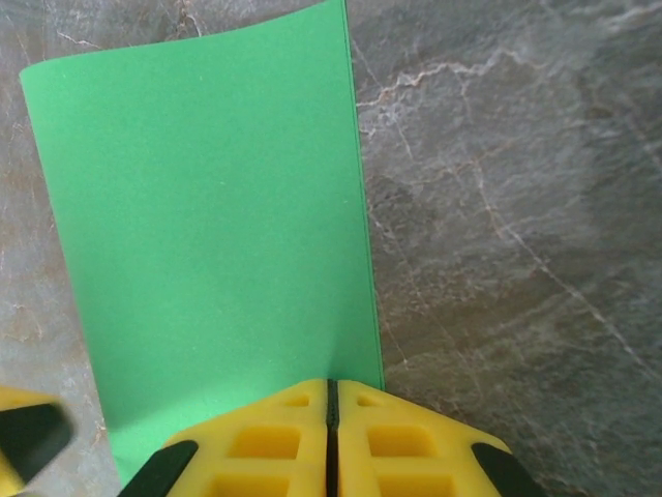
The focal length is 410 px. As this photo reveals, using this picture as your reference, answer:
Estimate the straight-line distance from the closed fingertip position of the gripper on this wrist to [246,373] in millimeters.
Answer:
25

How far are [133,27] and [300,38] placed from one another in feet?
0.20

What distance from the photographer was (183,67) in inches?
3.62

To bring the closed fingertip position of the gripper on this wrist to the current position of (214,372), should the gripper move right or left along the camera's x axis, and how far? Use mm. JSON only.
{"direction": "left", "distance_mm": 33}

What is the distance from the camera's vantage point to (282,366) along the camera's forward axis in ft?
0.31

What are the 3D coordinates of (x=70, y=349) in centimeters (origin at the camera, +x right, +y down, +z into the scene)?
(-13.5, 5.3, 20.4)

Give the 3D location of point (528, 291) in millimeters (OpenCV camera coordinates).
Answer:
(30, 7, 62)

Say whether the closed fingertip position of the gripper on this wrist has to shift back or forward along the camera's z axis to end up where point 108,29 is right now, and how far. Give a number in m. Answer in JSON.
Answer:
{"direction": "forward", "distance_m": 0.021}

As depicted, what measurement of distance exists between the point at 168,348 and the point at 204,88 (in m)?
0.08

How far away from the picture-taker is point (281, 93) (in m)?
0.08

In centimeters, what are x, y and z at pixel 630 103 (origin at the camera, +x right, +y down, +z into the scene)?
(3.7, -1.8, 5.0)

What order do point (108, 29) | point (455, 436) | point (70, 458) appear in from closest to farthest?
point (455, 436) → point (108, 29) → point (70, 458)

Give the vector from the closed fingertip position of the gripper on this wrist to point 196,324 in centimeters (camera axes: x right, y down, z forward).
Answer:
(-3.8, -1.4, 1.5)

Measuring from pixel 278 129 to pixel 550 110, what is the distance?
0.05 m

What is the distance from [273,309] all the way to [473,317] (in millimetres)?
44

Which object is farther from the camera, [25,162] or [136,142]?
[25,162]

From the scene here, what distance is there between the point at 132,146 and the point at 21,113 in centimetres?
10.1

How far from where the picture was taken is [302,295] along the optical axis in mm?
88

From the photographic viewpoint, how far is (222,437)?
64 mm

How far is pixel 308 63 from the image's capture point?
7.5 cm

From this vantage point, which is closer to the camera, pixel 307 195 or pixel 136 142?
pixel 307 195

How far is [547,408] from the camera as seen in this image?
0.07 m

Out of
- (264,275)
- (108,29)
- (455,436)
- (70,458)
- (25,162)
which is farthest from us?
(70,458)

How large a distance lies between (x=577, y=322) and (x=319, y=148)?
52 mm

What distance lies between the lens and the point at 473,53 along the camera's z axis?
59 millimetres

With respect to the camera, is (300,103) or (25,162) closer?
(300,103)

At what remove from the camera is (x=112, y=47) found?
4.52 inches
